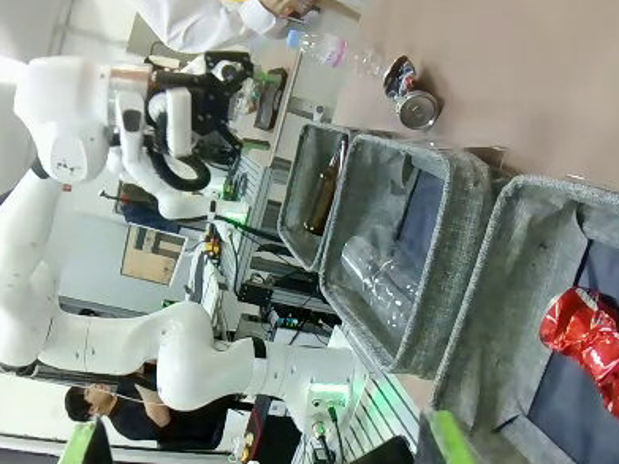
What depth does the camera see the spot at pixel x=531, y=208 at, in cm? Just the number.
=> 44.2
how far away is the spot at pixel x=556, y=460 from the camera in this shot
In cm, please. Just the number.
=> 40.4
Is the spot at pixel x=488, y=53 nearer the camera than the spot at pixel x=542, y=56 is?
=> nope
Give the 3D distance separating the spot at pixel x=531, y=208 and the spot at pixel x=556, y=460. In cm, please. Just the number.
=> 20.2
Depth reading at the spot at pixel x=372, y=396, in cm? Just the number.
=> 104.5
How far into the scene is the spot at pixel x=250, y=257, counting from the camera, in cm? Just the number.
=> 252.4
